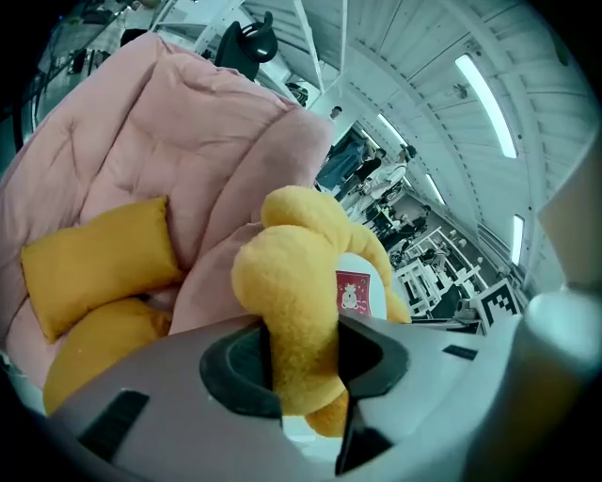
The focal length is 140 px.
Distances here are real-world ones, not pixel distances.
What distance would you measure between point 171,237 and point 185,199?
0.296 feet

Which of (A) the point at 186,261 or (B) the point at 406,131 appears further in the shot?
(B) the point at 406,131

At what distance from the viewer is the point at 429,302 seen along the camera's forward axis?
5.235 feet

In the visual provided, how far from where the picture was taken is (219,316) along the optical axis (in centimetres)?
15.5

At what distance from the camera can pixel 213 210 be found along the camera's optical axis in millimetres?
274

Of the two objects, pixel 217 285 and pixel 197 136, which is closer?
pixel 217 285

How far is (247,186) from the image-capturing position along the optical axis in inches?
9.90

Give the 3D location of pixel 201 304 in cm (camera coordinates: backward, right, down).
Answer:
(-16.6, -14.4, 9.1)

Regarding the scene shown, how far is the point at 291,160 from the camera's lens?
0.823 feet

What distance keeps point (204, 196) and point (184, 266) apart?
0.531 ft

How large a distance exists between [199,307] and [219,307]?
1.48 inches

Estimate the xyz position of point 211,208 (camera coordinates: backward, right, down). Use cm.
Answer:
(-28.3, -20.8, -7.1)

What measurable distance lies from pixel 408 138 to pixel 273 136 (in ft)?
16.843

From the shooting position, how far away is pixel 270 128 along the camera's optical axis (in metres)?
0.268

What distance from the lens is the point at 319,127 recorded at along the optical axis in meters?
0.279

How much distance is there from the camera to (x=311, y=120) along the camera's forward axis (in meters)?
0.276

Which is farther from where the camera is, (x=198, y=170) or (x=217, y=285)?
(x=198, y=170)
